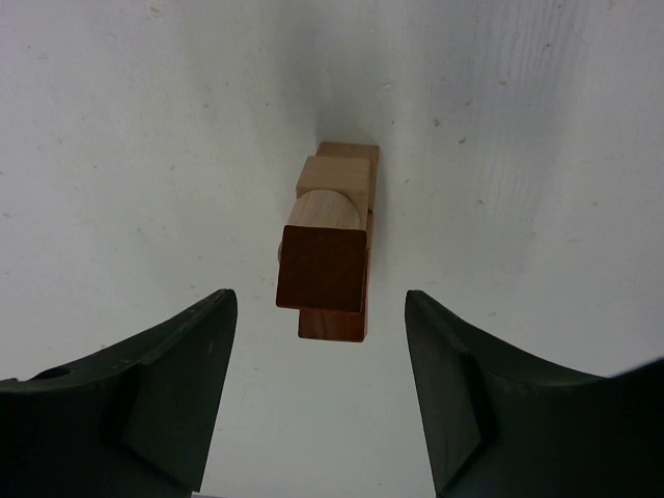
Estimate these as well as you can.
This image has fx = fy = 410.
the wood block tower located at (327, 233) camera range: 15 cm.
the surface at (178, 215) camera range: 24 cm.
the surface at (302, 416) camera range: 37 cm.
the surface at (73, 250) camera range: 27 cm.
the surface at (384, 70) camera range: 18 cm.
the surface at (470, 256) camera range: 24 cm.
